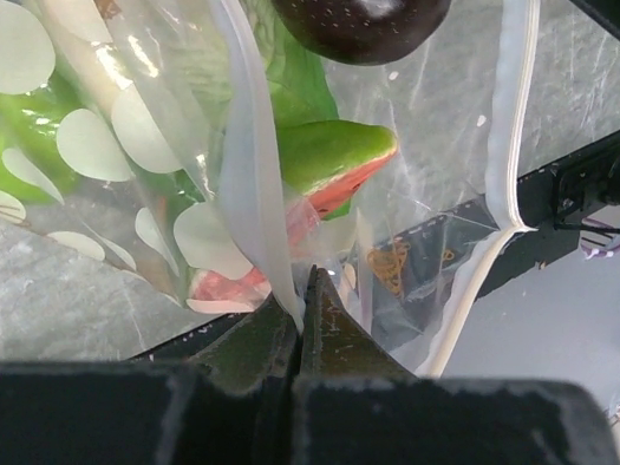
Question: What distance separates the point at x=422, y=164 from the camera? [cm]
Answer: around 41.7 cm

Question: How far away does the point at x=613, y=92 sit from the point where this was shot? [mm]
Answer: around 505 mm

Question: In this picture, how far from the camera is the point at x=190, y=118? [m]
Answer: around 0.154 m

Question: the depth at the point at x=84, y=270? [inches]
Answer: around 12.5 in

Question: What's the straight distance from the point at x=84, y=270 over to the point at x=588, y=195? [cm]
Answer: around 49.2 cm

